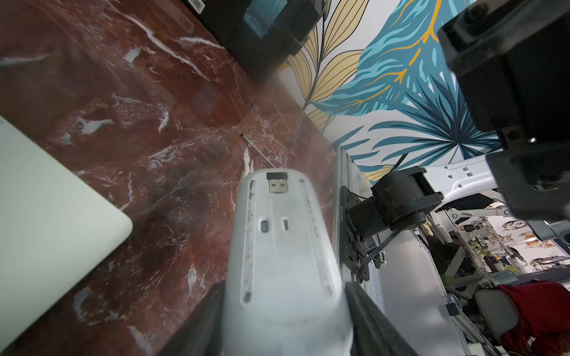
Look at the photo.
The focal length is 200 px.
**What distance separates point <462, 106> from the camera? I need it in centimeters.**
I'd say 53.3 cm.

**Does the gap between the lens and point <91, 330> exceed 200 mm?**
No

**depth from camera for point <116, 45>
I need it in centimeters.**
Point <116, 45> sits about 21.9 cm away.

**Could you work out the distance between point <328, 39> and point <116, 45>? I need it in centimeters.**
approx 48.2 cm

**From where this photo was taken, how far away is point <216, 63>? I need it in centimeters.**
About 35.5 cm from the camera.

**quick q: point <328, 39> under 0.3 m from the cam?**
No

